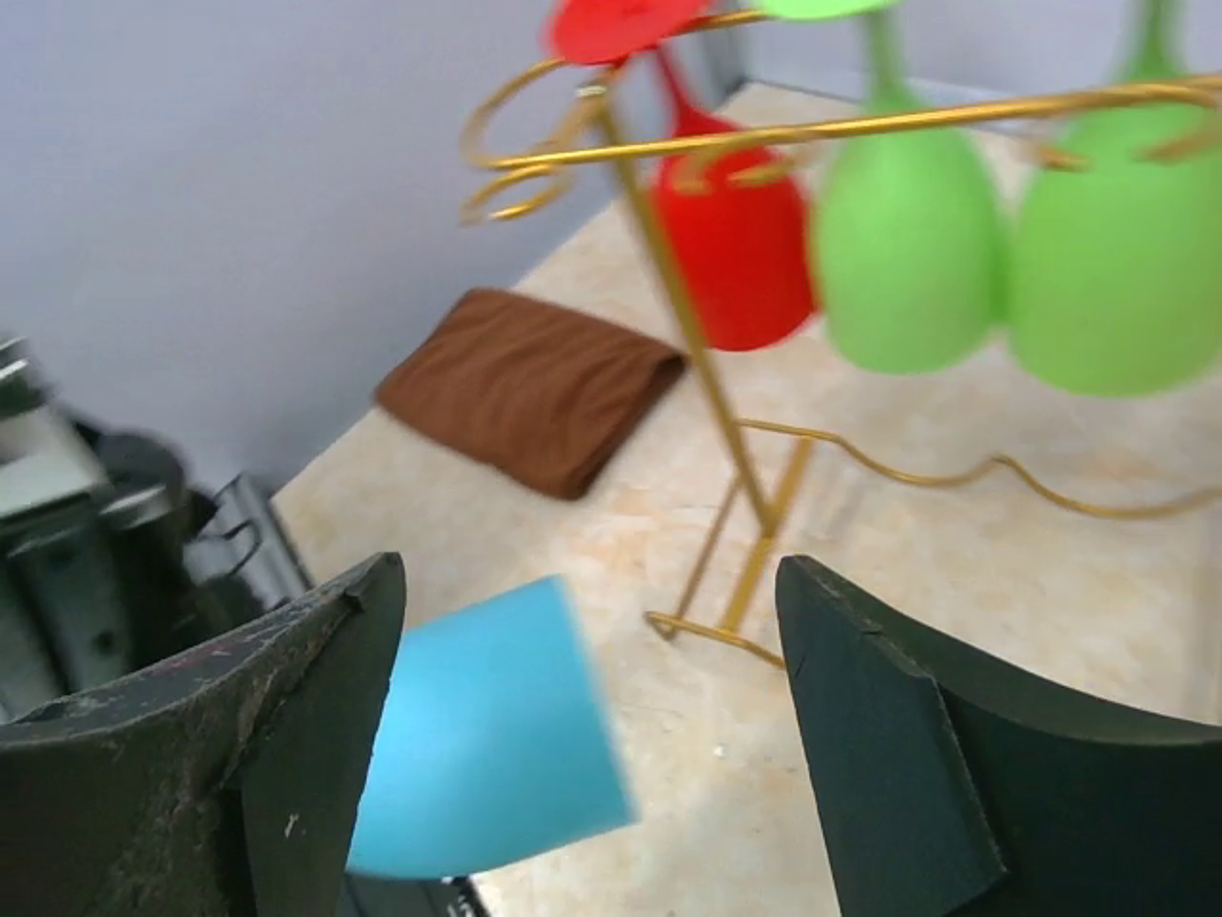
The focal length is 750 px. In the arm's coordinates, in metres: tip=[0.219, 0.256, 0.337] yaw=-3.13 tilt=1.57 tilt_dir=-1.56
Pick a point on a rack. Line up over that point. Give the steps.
Rack: pixel (545, 163)
Where the gripper would land: (830, 880)
Gap right in the image ~ -0.011 m
Gap up in the image ~ 0.141 m
Image right, in the arm's axes = (cos(yaw), sin(yaw)) = (cos(-3.13), sin(-3.13)) = (-1.000, -0.012)
Image up, in the arm's axes = (-sin(yaw), cos(yaw)) = (0.012, -1.000)
Move = gap right * image right + gap up * image up = -0.011 * (-1.000, -0.012) + 0.141 * (0.012, -1.000) = (0.013, -0.141) m
New position = tip + move = (0.219, 0.256) + (0.013, -0.141) = (0.232, 0.115) m
Distance to move = sqrt(0.013**2 + (-0.141)**2) = 0.142 m
Lined up before moving (within 0.02 m)? 0.142 >= 0.02, so no
